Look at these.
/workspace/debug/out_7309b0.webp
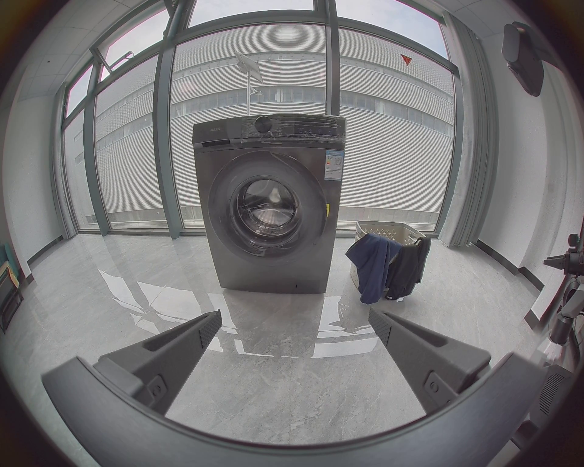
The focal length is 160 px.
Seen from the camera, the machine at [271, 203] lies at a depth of 0.62m.
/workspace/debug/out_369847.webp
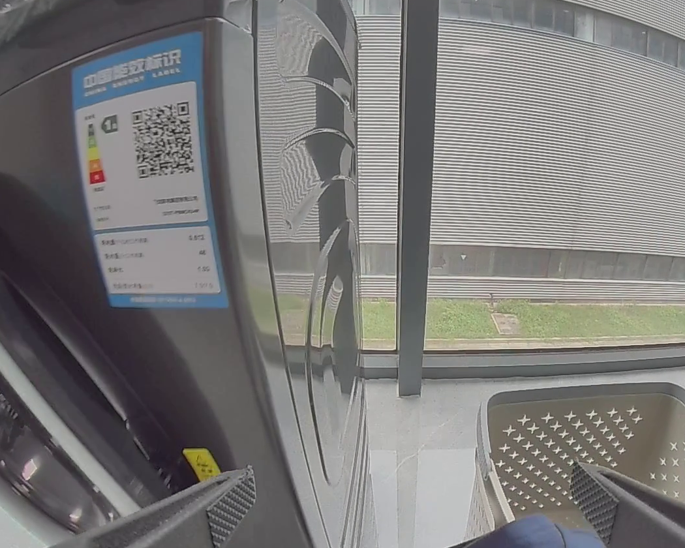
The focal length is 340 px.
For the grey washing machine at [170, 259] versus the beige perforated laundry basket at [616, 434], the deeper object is the beige perforated laundry basket.
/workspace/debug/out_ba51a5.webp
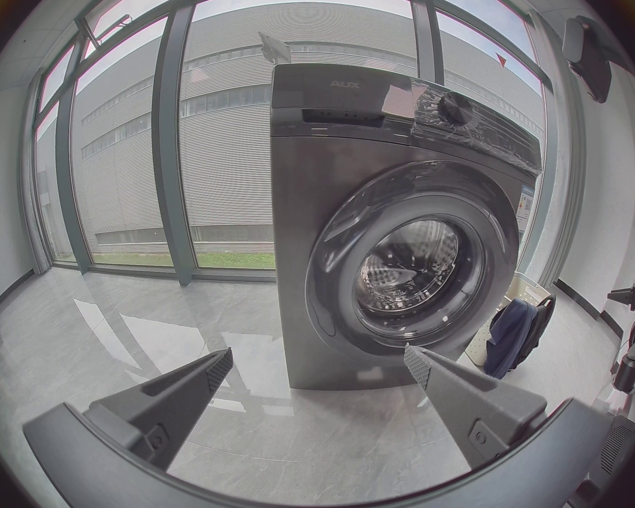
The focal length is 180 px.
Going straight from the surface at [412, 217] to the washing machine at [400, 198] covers 0.05m.
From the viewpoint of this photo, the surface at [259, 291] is 1.07m away.
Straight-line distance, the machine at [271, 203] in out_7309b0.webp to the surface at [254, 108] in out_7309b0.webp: 0.99m.
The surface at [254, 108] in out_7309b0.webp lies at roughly 1.04m from the camera.
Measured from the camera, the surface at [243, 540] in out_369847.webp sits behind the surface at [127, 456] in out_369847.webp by 0.08m.
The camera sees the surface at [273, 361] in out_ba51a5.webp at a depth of 0.64m.
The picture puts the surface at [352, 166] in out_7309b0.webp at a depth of 1.26m.
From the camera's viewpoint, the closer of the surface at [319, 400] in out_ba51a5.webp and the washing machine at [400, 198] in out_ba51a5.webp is the washing machine at [400, 198] in out_ba51a5.webp.
